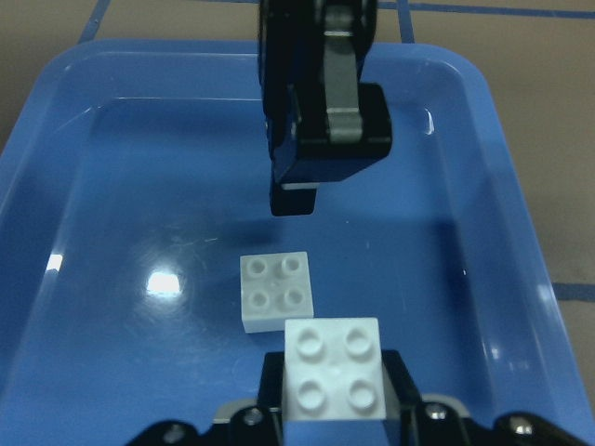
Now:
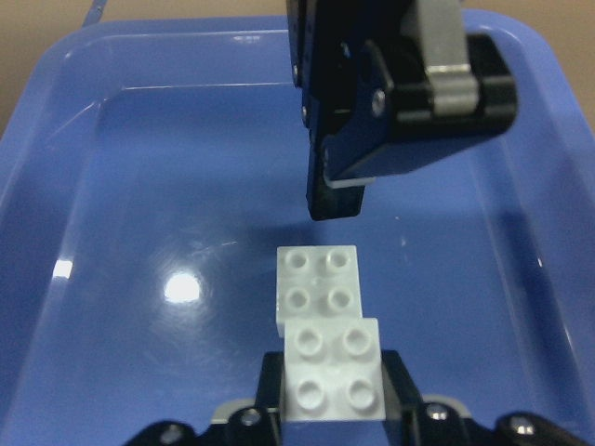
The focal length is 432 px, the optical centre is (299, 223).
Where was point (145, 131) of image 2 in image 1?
[134, 137]
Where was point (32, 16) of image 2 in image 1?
[33, 25]
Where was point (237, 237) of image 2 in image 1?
[211, 233]
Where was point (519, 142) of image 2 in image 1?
[455, 161]
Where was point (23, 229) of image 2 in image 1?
[25, 219]
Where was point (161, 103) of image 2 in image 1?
[149, 112]
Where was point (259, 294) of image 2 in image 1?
[227, 281]
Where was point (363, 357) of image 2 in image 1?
moved
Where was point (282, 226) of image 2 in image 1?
[249, 225]
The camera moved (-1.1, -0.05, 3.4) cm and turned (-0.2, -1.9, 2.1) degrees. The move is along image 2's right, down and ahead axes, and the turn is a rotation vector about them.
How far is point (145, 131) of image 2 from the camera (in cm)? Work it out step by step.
Same point in image 1: (134, 137)
Lens distortion: small
Without the rotation = (134, 137) rotated by (0.2, 1.9, -2.1) degrees = (147, 142)
Shift in y = 142 - 131 = 11 px
Pixels from centre = 142 - 223 = -81 px
Depth = (focal length · move down - pixels from centre · move ahead) / shift = (432 · (-0.05) - (-81) · 3.4) / 11 = (-21.6 - (-275.4)) / 11 = 253.8 / 11 = 23.1 cm
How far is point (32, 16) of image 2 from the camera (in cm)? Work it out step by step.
Same point in image 1: (33, 25)
Lens distortion: small
Without the rotation = (33, 25) rotated by (0.2, 1.9, -2.1) degrees = (45, 37)
Shift in y = 37 - 16 = 21 px
Pixels from centre = 37 - 223 = -186 px
Depth = (focal length · move down - pixels from centre · move ahead) / shift = (432 · (-0.05) - (-186) · 3.4) / 21 = (-21.6 - (-632.4)) / 21 = 610.8 / 21 = 29.1 cm
